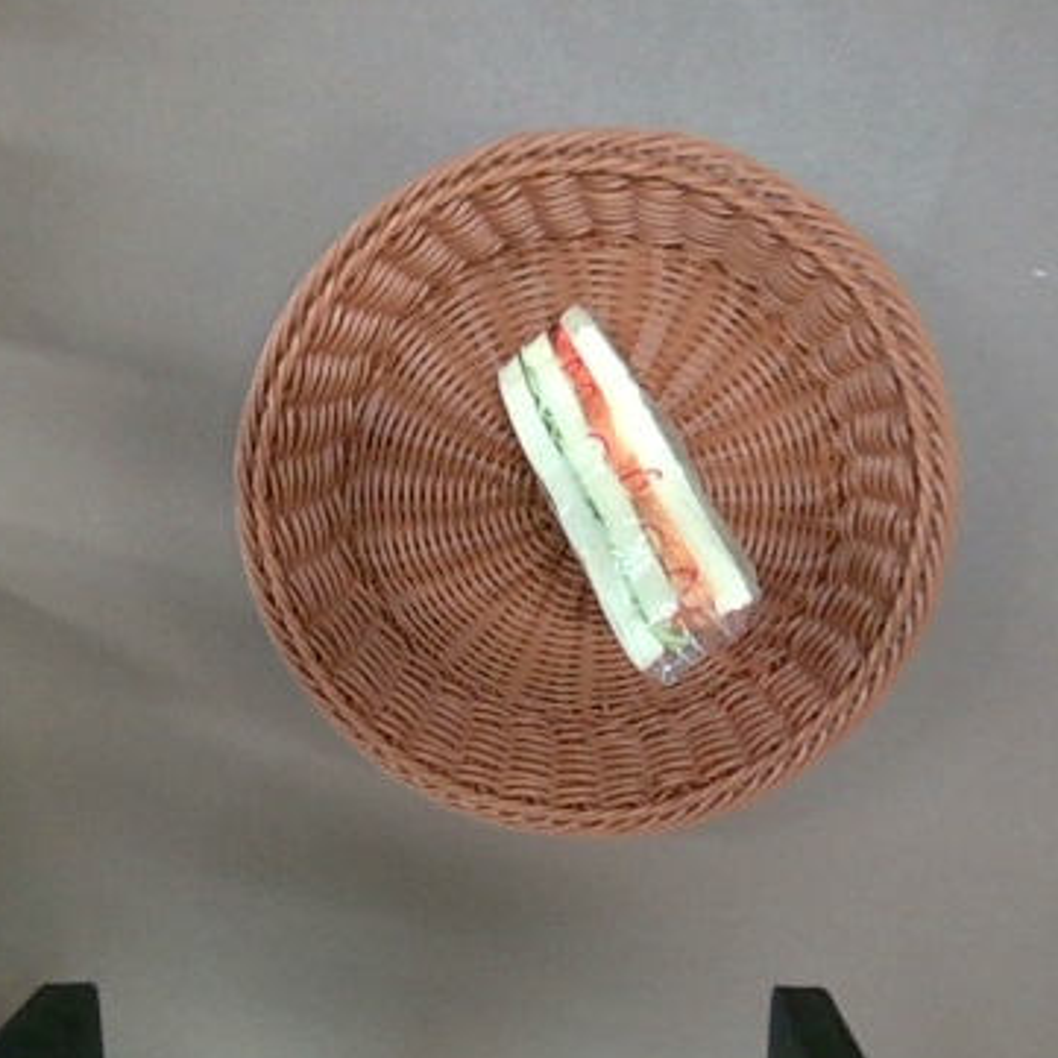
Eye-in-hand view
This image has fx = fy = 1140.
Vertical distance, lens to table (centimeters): 51.6
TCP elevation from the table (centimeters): 37.8
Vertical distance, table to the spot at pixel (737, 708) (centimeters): 2.7
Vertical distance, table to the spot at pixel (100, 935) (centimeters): 0.0
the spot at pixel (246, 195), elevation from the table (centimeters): 0.0
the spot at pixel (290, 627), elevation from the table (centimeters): 5.5
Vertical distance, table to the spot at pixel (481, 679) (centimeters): 1.7
